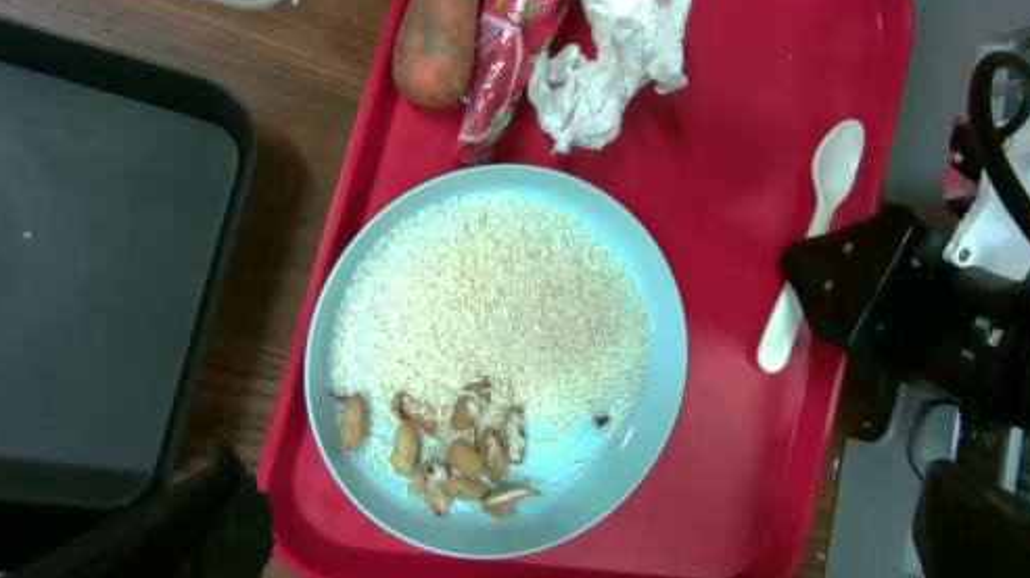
Measured from the camera, the white spoon is 41.5 centimeters away.
The physical width of the pale blue plate comes out to 18.6 centimeters.
